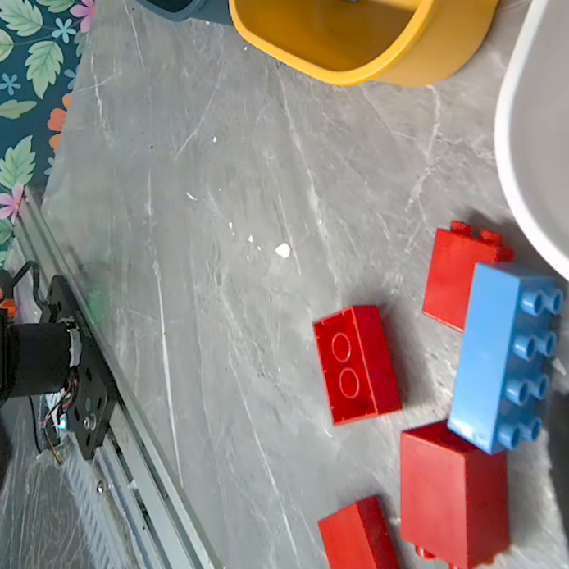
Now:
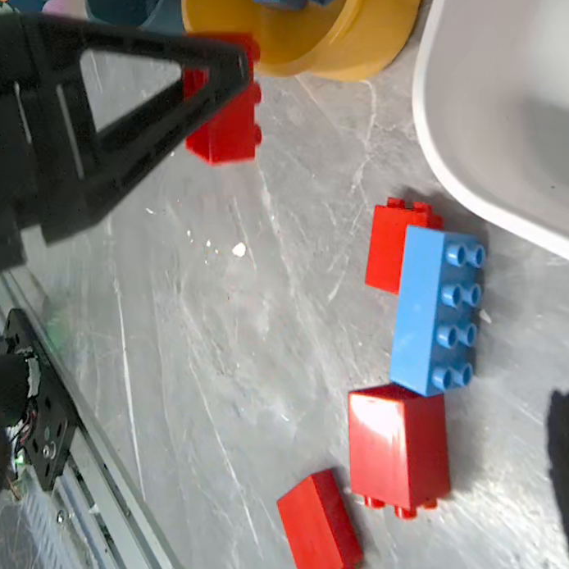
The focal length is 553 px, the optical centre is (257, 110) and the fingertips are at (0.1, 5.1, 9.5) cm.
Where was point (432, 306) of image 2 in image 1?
[502, 357]
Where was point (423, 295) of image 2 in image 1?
[492, 343]
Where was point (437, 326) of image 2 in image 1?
[507, 379]
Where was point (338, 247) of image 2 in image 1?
[391, 263]
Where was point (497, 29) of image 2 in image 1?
out of view
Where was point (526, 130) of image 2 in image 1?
out of view
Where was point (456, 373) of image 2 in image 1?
[524, 429]
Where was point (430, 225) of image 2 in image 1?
[500, 261]
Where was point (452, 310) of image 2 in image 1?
[524, 363]
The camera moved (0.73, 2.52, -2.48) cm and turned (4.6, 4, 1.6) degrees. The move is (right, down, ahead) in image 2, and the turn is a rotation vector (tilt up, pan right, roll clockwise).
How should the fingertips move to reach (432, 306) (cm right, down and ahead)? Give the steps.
Match in image 1: (502, 357)
Lens distortion: small
With the camera's turn undone = (502, 357) rotated by (-4.6, -4, -1.6) degrees = (473, 398)
Parallax in y = 398 − 306 = 92 px
Pixels from centre = 398 − 110 = 288 px
Depth = (focal length × move down − pixels from centre × move ahead) / parallax = (553 × 2.52 − 288 × (-2.48)) / 92 = (1393.56 − (-714.24)) / 92 = 2107.8 / 92 = 22.9 cm
Right of the camera ≈ 7.2 cm
Down from the camera ≈ 7.6 cm
Offset = (right, down, depth) − fingertips = (7.2, 7.6, 22.9) − (0.1, 5.1, 9.5) = (7.1, 2.5, 13.4) cm
Would the fingertips close on that exact spot? no
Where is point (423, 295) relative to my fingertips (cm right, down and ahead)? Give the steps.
Match in image 1: (492, 343)
Lens distortion: small
With the camera's turn undone = (492, 343) rotated by (-4.6, -4, -1.6) degrees = (462, 384)
Parallax in y = 384 − 295 = 89 px
Pixels from centre = 384 − 110 = 274 px
Depth = (focal length × move down − pixels from centre × move ahead) / parallax = (553 × 2.52 − 274 × (-2.48)) / 89 = (1393.56 − (-679.52)) / 89 = 2073.08 / 89 = 23.3 cm
Right of the camera ≈ 7.0 cm
Down from the camera ≈ 7.3 cm
Offset = (right, down, depth) − fingertips = (7.0, 7.3, 23.3) − (0.1, 5.1, 9.5) = (6.9, 2.2, 13.8) cm
Would the fingertips close on that exact spot? no
